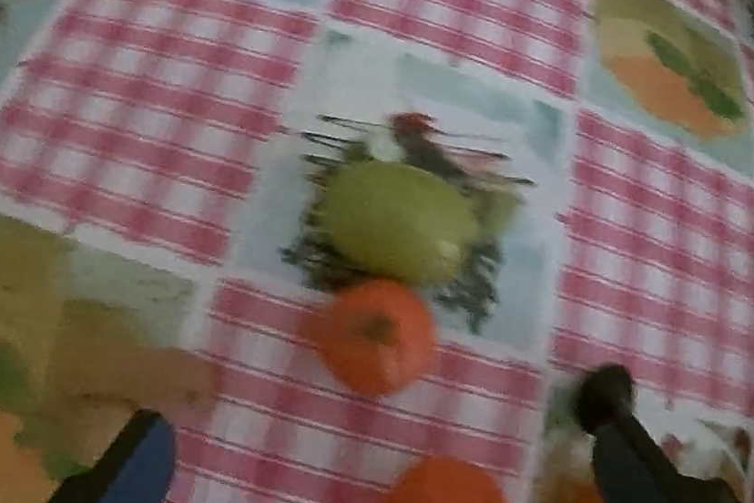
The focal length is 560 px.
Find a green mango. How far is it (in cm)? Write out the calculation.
Pixel: (392, 219)
Edges: (323, 195), (469, 247)
Apparent size = sqrt((469 - 323)^2 + (247 - 195)^2) = 155 px
True size ≈ 5.0 cm
Distance = focal length * true size / apparent size = 560 * 5.0 / 155 = 18.1 cm
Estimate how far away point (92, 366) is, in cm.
17.3
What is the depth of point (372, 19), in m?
0.240
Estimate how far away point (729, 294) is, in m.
0.229
